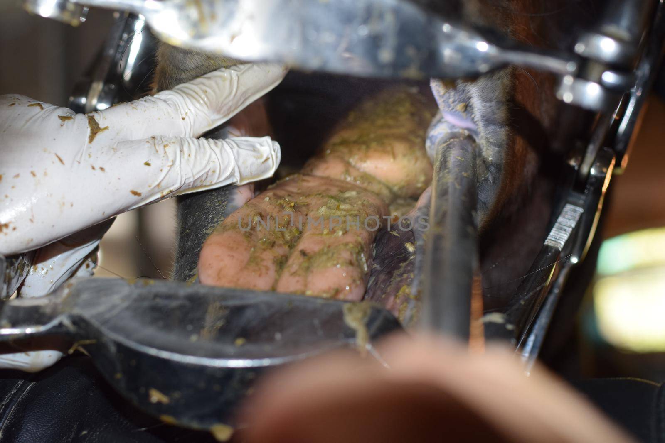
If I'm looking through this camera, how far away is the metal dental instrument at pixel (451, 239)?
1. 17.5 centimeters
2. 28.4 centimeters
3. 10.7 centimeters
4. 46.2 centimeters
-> 2
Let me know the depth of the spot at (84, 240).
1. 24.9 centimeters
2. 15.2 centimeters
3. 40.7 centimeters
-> 3
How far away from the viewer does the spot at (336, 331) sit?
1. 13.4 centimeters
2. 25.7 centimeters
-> 2
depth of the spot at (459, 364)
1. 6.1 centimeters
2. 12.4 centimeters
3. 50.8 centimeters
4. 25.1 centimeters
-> 4
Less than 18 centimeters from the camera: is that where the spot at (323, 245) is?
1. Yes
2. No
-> 2
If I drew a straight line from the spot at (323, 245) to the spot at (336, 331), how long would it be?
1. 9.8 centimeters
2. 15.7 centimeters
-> 1
